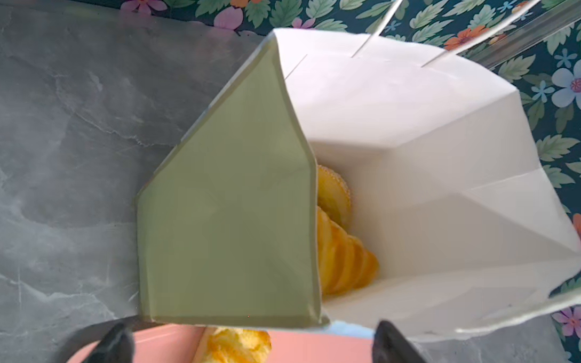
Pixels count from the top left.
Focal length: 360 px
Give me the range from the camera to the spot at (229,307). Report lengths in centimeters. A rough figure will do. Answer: 20 centimeters
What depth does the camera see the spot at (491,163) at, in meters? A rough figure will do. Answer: 0.27 meters
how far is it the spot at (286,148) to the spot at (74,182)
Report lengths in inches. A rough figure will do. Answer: 10 inches
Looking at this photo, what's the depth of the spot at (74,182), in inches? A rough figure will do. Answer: 13 inches
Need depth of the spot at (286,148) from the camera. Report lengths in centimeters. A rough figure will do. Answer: 16 centimeters
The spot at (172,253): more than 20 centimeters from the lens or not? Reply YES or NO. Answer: YES
